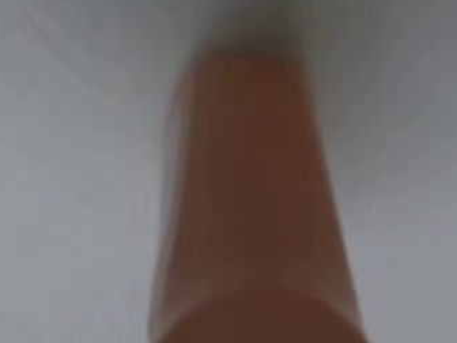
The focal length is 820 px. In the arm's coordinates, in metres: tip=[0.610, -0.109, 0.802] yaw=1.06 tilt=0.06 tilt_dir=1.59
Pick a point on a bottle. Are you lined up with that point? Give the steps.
Bottle: at (246, 217)
Going straight down, the gripper lands at: (218, 131)
Offset right in the picture ≈ 0.000 m
Offset up in the picture ≈ 0.017 m (measured parallel to the ground, though from here the point appears below the landing spot)
Picture right, in the arm's axes = (cos(yaw), sin(yaw)) = (cos(1.06), sin(1.06)) = (0.489, 0.872)
Picture up, in the arm's axes = (-sin(yaw), cos(yaw)) = (-0.872, 0.489)
Move = offset right · picture right + offset up · picture up = 0.000 · (0.489, 0.872) + 0.017 · (-0.872, 0.489) = (-0.015, 0.008) m
Goal = tip + move = (0.610, -0.109) + (-0.015, 0.008) = (0.595, -0.101) m
Distance to move = √((-0.015)² + 0.008²) = 0.017 m
Lined up (within 0.02 m)? 0.017 < 0.02, so yes
